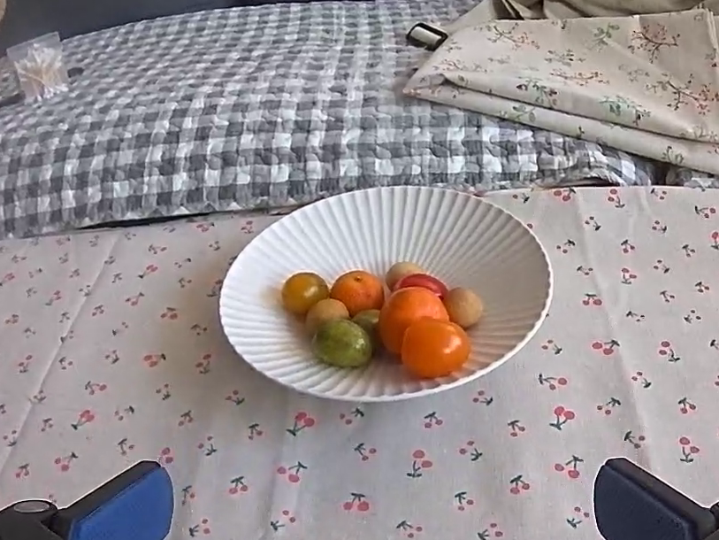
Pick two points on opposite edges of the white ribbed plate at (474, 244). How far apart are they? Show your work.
Actual size ~ 21.2 cm
Opposite edges: (222, 323), (549, 263)
Apparent size = sqrt((549 - 222)**2 + (323 - 263)**2) = 332 px
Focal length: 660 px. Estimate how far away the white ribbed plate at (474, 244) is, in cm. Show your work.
Distance = focal length * actual size / apparent size = 660 * 21.2 / 332 = 42.1 cm
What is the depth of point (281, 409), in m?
0.40
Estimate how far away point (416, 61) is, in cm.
67.9
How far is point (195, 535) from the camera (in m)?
0.33
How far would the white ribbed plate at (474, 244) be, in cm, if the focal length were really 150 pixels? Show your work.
Distance = focal length * actual size / apparent size = 150 * 21.2 / 332 = 9.6 cm
